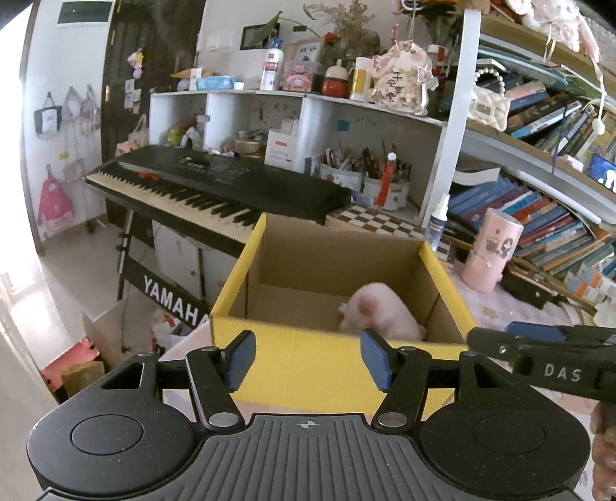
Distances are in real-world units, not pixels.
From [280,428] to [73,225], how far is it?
2.563 m

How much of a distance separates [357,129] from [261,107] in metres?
0.418

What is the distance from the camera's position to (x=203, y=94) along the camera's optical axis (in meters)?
1.064

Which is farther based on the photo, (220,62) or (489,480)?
(220,62)

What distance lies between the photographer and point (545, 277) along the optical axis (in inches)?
20.78

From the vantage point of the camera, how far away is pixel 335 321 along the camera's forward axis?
0.393m

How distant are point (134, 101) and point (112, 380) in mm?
2006

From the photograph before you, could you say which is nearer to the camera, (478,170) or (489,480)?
(489,480)

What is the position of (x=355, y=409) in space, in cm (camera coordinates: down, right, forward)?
(14.4, 4.5, 26.2)

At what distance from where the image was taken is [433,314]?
12.95 inches

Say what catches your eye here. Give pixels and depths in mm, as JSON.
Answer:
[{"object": "black keyboard", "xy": [216, 185], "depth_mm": 714}, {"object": "pink plush toy", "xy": [385, 312], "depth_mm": 316}]

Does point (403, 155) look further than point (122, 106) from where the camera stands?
No

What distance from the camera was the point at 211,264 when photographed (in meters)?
1.182

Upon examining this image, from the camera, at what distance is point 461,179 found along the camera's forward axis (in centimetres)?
59.7

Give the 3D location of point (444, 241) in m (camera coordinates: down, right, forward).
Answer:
(-0.054, 0.302, 0.598)

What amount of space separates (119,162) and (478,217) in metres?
1.217

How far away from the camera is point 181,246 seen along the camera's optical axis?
1205 millimetres

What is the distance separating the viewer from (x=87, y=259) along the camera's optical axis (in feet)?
5.146
